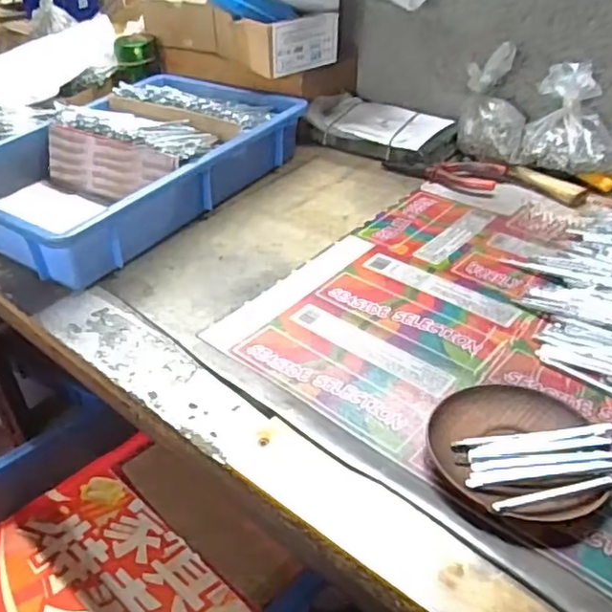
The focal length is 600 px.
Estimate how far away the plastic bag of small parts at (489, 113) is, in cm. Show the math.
Edges: (506, 41), (487, 160)
Real size ≈ 15.1 cm
Size in pixels = √((506 - 487)² + (160 - 41)²) = 121 px
Depth = focal length × real size / size in pixels = 600 × 15.1 / 121 = 74.9 cm
